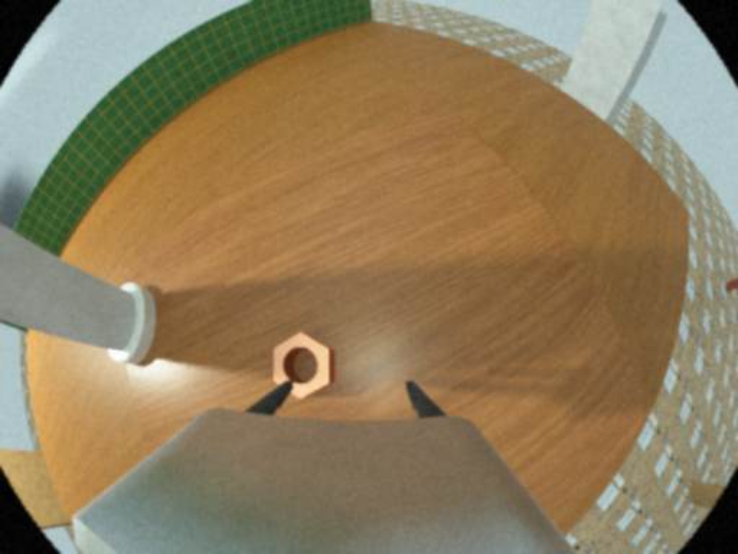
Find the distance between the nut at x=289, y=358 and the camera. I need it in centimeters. roughly 16.7 cm
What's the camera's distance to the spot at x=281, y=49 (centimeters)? roughly 42.1 cm
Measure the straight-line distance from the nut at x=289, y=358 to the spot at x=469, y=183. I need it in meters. roughly 0.215 m
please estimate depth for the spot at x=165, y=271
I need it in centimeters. roughly 21.9 cm
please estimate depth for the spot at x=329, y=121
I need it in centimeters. roughly 27.4 cm
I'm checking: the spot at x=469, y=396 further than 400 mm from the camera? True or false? false
